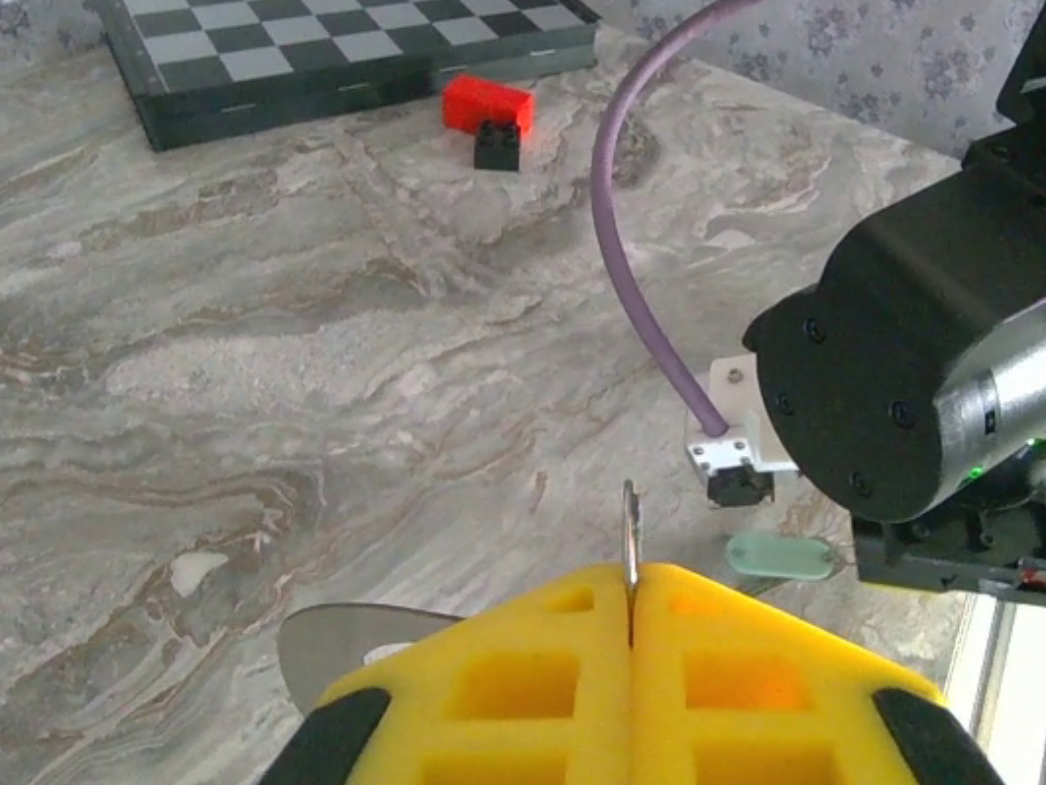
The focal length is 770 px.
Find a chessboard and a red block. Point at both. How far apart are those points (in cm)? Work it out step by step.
Chessboard: pixel (234, 54), depth ≈ 53.7 cm
Red block: pixel (474, 99), depth ≈ 55.7 cm
Difference across the image ≈ 16.7 cm
Depth difference = 55.7 - 53.7 = 2.0 cm
Total distance = sqrt(difference across the image^2 + depth difference^2) = sqrt(16.7^2 + 2.0^2) = 16.8 cm
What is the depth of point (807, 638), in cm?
7.1
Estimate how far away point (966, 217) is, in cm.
16.4
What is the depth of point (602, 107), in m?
0.629
